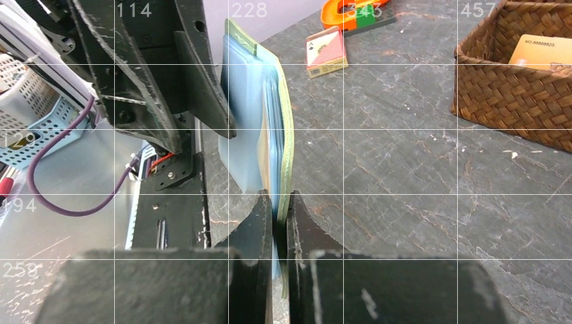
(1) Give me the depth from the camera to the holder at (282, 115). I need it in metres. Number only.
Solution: 0.122
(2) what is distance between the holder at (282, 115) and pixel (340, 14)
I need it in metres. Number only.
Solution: 0.493
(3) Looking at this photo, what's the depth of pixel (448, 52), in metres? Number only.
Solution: 0.398
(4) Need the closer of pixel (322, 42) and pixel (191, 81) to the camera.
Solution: pixel (191, 81)
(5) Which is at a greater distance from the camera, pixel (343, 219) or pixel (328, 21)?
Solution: pixel (328, 21)
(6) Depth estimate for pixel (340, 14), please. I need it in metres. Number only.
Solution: 0.533
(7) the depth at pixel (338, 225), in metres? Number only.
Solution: 0.303
